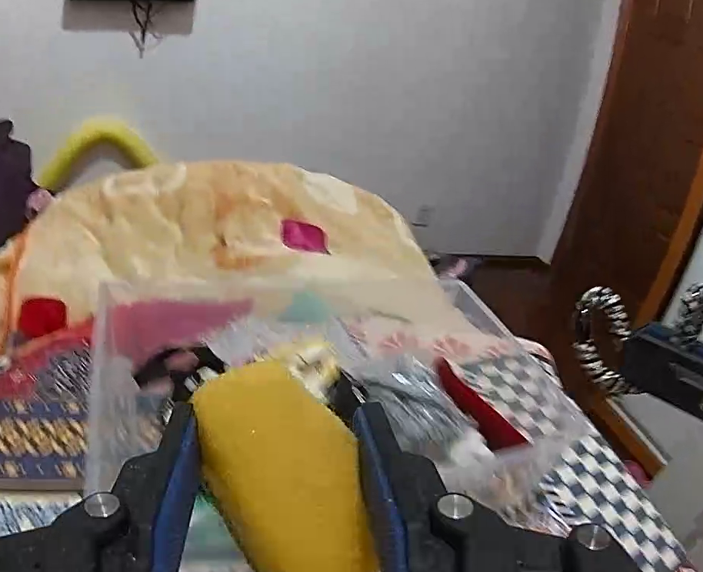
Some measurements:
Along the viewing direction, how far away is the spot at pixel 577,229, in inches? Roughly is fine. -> 88 in
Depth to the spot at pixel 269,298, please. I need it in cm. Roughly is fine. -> 30 cm
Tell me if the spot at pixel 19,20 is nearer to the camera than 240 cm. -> yep
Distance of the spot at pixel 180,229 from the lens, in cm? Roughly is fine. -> 74 cm
